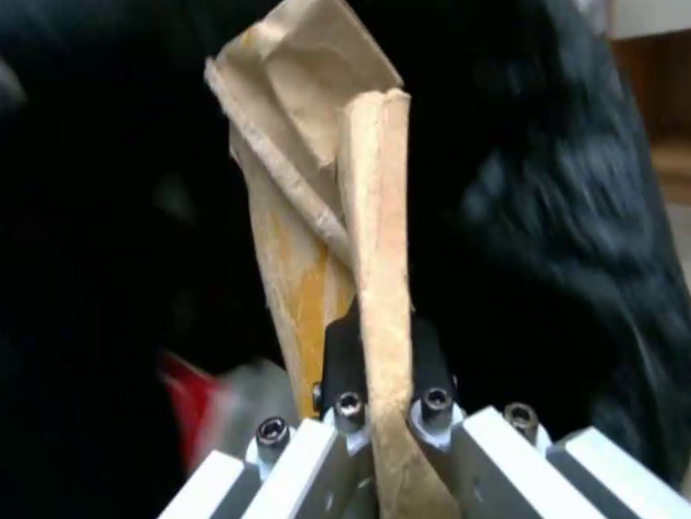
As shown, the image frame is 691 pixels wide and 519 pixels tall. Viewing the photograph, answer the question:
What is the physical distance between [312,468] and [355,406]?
0.072 feet

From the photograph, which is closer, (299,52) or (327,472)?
(327,472)

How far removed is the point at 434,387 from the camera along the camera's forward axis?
0.311 ft

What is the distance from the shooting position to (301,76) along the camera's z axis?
14.8cm

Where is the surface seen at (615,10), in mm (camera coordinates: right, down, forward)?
(585, -403, 861)

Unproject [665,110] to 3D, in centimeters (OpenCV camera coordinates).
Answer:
(83.2, -29.1, 103.3)

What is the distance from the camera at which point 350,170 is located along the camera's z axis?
0.114 metres

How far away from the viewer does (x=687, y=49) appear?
971mm

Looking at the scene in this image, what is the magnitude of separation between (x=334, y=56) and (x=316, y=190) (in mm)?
38

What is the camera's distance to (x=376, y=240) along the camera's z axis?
0.105 metres

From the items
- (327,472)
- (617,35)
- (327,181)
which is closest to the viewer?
(327,472)

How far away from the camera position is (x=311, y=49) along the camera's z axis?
0.146 meters

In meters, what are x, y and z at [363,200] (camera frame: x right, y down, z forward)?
(0.005, -0.012, 0.108)

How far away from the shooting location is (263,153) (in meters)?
0.149

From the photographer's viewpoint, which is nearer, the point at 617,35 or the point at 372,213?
the point at 372,213

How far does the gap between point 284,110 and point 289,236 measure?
0.035m

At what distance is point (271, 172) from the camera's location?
0.149 metres

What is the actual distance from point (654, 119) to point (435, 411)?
4.169 feet

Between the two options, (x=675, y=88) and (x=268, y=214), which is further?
(x=675, y=88)

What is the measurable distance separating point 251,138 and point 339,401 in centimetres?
8.7

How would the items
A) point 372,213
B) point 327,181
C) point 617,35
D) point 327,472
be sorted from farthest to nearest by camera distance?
point 617,35
point 327,181
point 372,213
point 327,472

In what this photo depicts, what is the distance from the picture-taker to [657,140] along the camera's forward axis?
3.233ft
